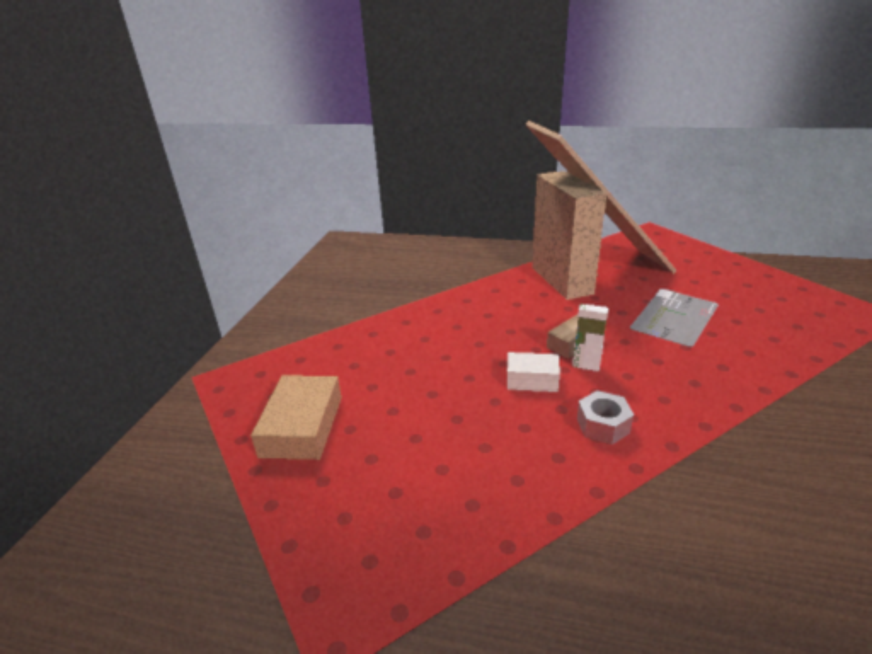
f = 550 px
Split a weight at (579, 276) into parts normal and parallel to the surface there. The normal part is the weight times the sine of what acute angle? ~0 degrees
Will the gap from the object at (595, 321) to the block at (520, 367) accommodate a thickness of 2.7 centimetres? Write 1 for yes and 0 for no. 0
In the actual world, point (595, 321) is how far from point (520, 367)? ~6.7 centimetres
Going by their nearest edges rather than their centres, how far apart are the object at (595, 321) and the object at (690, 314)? ~6.7 centimetres
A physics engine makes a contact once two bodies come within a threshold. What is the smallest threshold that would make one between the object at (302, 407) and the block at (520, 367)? ~12.9 centimetres
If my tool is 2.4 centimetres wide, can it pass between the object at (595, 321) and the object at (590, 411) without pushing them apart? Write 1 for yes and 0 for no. 1
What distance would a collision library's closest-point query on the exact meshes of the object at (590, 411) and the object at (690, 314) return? ~11.4 centimetres
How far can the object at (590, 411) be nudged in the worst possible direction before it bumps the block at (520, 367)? ~3.0 centimetres
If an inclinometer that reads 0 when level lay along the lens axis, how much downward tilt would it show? ~32 degrees
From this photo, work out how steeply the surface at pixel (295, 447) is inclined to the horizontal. ~90 degrees
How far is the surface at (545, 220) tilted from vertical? ~0 degrees
